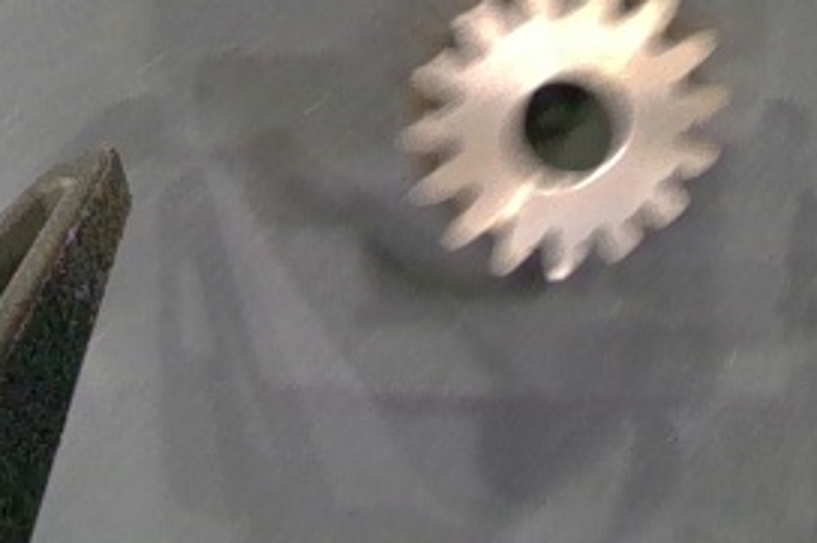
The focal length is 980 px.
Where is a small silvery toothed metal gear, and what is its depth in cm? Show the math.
Pixel: (557, 139)
Edge pixels: (454, 201), (674, 39)
Span in pixels = √((674 - 454)² + (201 - 39)²) = 273 px
True span ≈ 3.7 cm
Depth = focal length × true span / span in pixels = 980 × 3.7 / 273 = 13.3 cm
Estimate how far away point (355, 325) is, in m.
0.17
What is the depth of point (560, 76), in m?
0.13
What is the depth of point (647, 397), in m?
0.18
